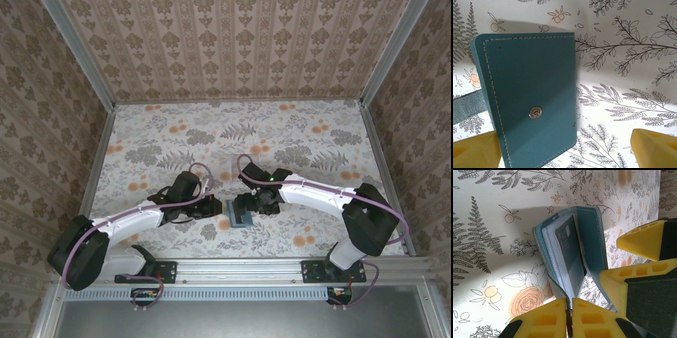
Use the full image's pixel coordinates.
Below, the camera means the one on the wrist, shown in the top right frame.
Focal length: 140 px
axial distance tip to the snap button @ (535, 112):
0.010 m
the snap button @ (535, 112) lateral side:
left
